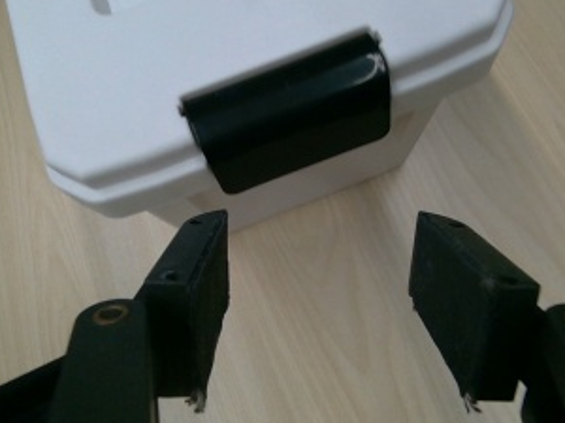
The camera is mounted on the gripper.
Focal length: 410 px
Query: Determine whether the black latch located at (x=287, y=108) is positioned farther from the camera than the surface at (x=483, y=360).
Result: yes
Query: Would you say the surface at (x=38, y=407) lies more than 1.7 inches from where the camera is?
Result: yes
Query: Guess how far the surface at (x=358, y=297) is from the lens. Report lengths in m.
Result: The surface at (x=358, y=297) sits about 0.259 metres away.
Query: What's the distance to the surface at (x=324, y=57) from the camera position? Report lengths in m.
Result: Depth: 0.137 metres.
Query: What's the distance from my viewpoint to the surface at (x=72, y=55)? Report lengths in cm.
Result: I'd say 14.6 centimetres.
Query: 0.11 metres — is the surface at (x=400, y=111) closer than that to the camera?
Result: no
